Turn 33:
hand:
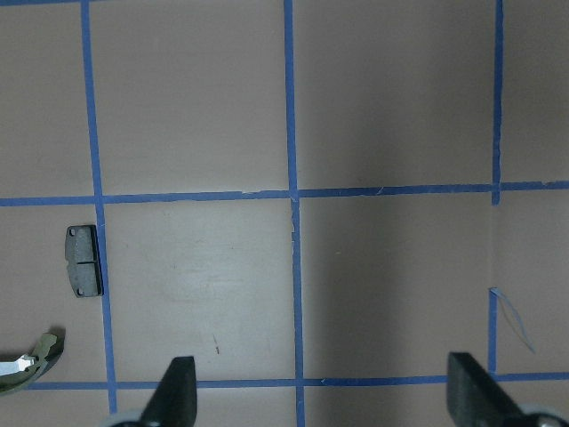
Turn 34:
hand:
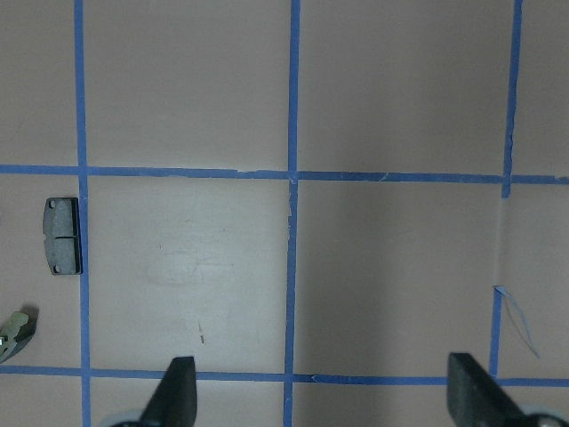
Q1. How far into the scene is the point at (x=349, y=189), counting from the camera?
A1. ~46.8 cm

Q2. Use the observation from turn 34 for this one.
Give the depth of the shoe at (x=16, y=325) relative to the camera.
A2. ~46.2 cm

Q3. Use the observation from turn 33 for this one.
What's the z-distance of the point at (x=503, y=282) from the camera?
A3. ~50.4 cm

